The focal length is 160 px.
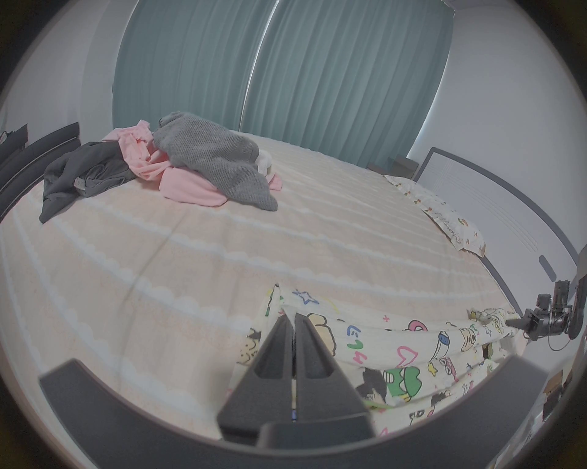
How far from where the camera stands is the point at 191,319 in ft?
0.381

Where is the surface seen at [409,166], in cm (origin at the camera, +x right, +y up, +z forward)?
(110.9, 65.1, 122.2)

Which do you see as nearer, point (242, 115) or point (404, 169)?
point (242, 115)

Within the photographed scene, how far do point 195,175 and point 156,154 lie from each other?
0.119 meters

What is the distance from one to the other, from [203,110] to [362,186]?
1464mm

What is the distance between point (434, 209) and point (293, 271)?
2.823 ft

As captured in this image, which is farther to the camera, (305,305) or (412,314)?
(412,314)

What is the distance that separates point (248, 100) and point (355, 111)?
0.915 m

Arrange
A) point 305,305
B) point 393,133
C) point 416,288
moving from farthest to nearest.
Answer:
point 393,133
point 416,288
point 305,305

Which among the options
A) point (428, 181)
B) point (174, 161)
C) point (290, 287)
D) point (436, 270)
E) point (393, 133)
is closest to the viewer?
point (290, 287)

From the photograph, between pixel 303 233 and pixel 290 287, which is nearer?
pixel 290 287

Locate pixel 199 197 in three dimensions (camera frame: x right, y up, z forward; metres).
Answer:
(-0.156, 0.062, 0.239)

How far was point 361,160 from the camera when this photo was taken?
1.447m

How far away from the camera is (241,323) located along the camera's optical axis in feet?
0.423

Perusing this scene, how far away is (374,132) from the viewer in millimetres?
1253

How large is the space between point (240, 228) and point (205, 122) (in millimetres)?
205

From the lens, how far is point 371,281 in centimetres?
21.6

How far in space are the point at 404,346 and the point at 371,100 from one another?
1.703 metres

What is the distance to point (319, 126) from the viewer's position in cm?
121.2

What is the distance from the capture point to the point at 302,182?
44.6 cm

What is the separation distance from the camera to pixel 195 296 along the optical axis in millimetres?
134

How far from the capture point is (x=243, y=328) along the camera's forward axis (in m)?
0.126

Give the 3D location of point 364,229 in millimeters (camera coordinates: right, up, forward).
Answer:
(160, 12, 332)
